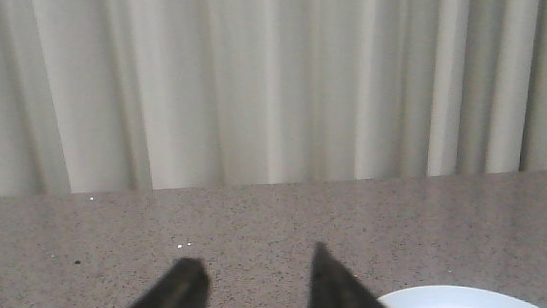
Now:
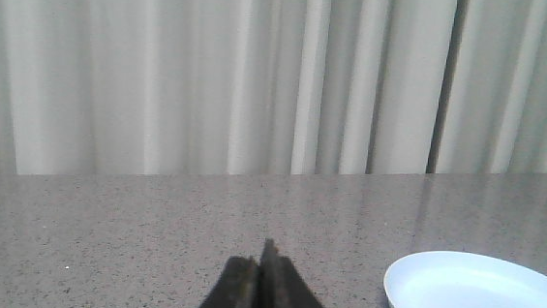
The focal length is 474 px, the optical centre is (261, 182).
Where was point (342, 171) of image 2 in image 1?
[489, 170]
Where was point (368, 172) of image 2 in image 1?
[522, 169]
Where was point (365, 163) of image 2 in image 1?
[518, 158]
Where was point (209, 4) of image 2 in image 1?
[330, 0]
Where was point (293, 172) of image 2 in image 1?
[431, 174]
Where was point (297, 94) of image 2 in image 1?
[432, 87]
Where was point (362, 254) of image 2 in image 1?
[525, 280]
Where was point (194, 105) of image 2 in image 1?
[317, 109]
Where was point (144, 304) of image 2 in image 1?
out of view
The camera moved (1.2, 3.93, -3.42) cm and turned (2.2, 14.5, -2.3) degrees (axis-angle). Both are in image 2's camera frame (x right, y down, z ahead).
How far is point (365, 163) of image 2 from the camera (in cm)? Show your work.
In image 1: (518, 158)
Lens distortion: small
Corrected for the turn = (518, 158) rotated by (-2.2, -14.5, 2.3) degrees = (379, 185)
Disparity in y = 185 - 163 = 22 px
Pixels from centre = 185 - 182 = 3 px
Depth = (focal length × move down - pixels from centre × move ahead) / disparity = (474 × 3.93 - 3 × (-3.42)) / 22 = (1862.82 - (-10.26)) / 22 = 1873.08 / 22 = 85.1 cm
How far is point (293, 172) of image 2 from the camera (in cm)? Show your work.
In image 1: (431, 174)
Lens distortion: small
Corrected for the turn = (431, 174) rotated by (-2.2, -14.5, 2.3) degrees = (304, 196)
Disparity in y = 196 - 172 = 24 px
Pixels from centre = 196 - 182 = 14 px
Depth = (focal length × move down - pixels from centre × move ahead) / disparity = (474 × 3.93 - 14 × (-3.42)) / 24 = (1862.82 - (-47.88)) / 24 = 1910.7 / 24 = 79.6 cm
